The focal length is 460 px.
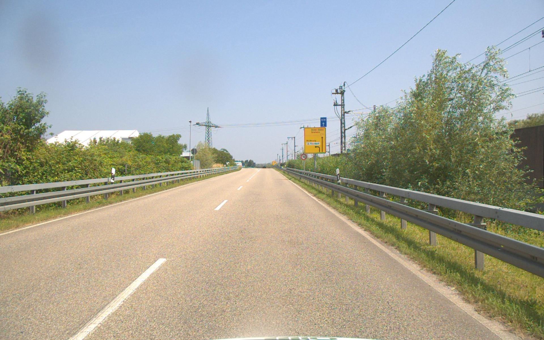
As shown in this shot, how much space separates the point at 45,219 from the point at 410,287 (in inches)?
388

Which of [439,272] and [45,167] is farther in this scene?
[45,167]

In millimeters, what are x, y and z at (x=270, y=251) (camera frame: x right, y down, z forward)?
(-104, 1383, 7865)

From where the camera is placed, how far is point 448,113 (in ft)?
52.2

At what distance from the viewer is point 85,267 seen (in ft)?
21.7

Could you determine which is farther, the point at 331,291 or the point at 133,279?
the point at 133,279

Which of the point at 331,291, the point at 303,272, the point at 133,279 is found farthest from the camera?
the point at 303,272

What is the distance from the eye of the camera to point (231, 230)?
10345mm

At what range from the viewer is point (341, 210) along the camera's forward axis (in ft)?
47.7

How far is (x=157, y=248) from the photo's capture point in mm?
8106

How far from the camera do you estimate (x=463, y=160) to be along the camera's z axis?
15639mm

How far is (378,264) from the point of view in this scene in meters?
6.89

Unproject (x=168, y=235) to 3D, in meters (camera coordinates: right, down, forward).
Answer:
(-2.24, 1.35, 9.45)

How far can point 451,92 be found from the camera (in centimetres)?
1610

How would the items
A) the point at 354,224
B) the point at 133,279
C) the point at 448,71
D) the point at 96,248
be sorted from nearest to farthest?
the point at 133,279 → the point at 96,248 → the point at 354,224 → the point at 448,71

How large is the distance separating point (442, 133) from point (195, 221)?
8.82m

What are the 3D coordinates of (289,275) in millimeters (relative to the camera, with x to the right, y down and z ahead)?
(181, 1398, 6188)

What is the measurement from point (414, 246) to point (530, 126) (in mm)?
12388

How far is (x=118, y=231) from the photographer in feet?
32.3

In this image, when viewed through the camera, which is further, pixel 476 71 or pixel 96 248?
pixel 476 71

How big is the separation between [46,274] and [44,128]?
1077 cm

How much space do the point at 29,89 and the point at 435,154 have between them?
13.6 m

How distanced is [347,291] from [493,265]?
297 cm
